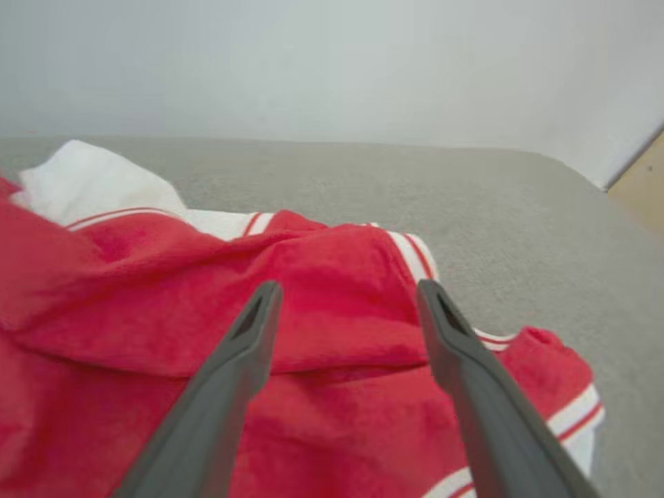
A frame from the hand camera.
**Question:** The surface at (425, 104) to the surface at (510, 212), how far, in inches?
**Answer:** 15 in

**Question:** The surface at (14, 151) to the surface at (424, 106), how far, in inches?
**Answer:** 24 in

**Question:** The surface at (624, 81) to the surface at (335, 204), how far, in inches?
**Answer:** 36 in

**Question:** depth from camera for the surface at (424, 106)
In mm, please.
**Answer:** 637 mm

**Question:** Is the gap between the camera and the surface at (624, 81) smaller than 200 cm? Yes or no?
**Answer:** yes

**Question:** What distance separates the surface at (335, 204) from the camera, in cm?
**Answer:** 28 cm

